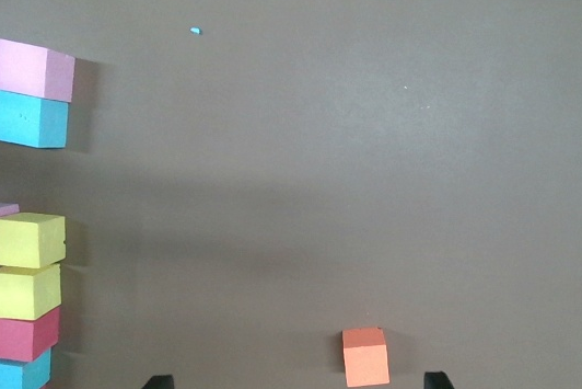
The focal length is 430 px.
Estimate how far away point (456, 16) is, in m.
0.555
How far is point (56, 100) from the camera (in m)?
0.540
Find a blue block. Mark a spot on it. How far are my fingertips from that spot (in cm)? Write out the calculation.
Where the fingertips would meet: pixel (300, 378), depth ≈ 16.4 cm
Blue block: pixel (27, 121), depth ≈ 51.9 cm
Ahead = object depth - fingertip depth = 51.9 - 16.4 = 35.5 cm
Right of the fingertips ≈ -36.1 cm
Down from the fingertips ≈ -18.7 cm
Straight-line distance = sqrt(ahead^2 + right^2 + down^2) = sqrt(35.5^2 + (-36.1)^2 + (-18.7)^2) = 54.0 cm
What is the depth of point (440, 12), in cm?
55.4
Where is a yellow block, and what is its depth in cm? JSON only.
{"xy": [27, 239], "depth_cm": 54.7}
